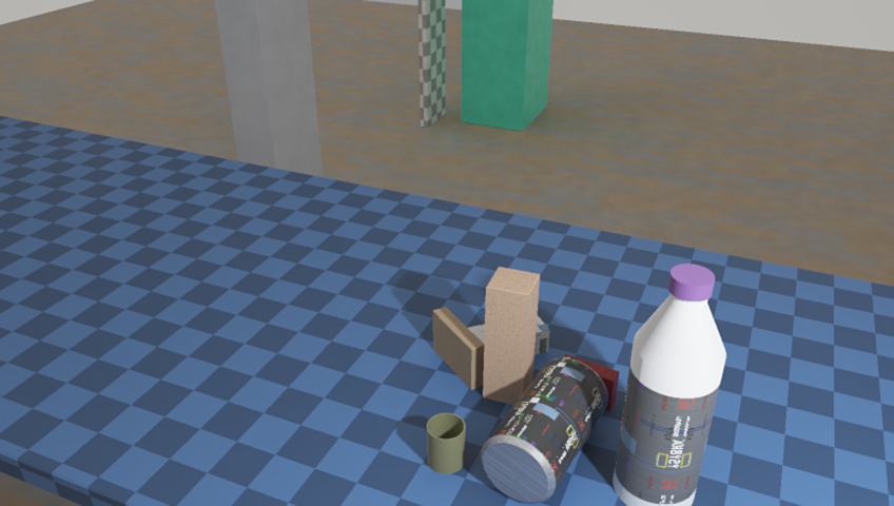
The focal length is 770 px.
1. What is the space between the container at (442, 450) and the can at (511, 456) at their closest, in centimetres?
2.1
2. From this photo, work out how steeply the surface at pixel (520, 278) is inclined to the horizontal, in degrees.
0
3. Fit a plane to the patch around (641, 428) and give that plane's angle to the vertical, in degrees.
0
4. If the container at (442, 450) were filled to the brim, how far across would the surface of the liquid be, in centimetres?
3.0
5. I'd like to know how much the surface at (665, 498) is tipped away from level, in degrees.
90
